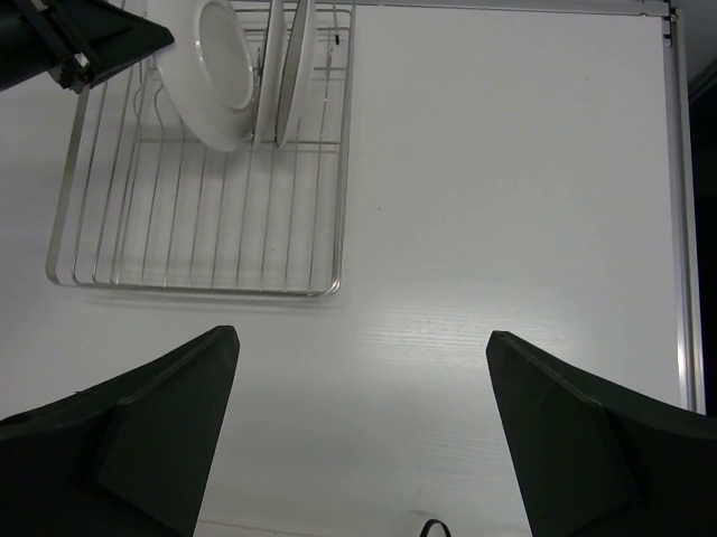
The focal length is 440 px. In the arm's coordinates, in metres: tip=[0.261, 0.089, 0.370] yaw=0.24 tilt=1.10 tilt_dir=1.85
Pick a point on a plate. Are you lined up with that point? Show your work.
Plate: at (303, 41)
Where the gripper would land if it went straight down: (388, 370)
Error right in the picture ≈ -0.070 m
Error up in the picture ≈ 0.303 m
Picture right, in the arm's axes = (cos(yaw), sin(yaw)) = (cos(0.24), sin(0.24)) = (0.971, 0.238)
Picture up, in the arm's axes = (-sin(yaw), cos(yaw)) = (-0.238, 0.971)
Move = error right × picture right + error up × picture up = -0.070 × (0.971, 0.238) + 0.303 × (-0.238, 0.971) = (-0.140, 0.278) m
New position = tip + move = (0.261, 0.089) + (-0.140, 0.278) = (0.121, 0.367) m
Length of the move = √((-0.140)² + 0.278²) = 0.311 m
Lined up (within 0.02 m)? 0.311 ≥ 0.02, so no
